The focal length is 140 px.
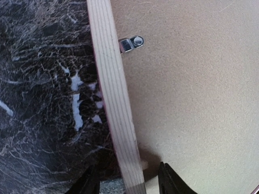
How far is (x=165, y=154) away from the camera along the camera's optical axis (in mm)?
100

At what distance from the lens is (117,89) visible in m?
0.082

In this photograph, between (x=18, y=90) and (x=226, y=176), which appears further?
(x=226, y=176)

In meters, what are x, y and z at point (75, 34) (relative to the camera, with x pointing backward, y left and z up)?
(-0.087, 0.036, 0.045)

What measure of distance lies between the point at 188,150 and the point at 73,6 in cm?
14.6

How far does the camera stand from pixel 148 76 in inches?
3.69

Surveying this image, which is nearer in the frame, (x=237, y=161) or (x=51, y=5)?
(x=51, y=5)

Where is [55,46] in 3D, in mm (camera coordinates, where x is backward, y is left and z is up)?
(-85, 50, 36)

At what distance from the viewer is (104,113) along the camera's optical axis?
9.6 centimetres

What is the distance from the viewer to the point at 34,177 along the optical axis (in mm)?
87

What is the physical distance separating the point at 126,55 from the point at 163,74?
30 millimetres

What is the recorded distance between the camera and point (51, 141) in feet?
0.291

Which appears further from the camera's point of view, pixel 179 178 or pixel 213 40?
pixel 213 40

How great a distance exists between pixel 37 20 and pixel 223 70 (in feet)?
0.522

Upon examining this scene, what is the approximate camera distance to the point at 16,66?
0.079 meters

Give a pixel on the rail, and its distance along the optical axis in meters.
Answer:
(115, 105), 0.082 meters

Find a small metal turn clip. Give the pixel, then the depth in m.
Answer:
[131, 42], 0.090 m

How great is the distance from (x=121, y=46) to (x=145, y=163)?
88 millimetres

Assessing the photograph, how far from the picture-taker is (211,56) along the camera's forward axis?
9.9 centimetres
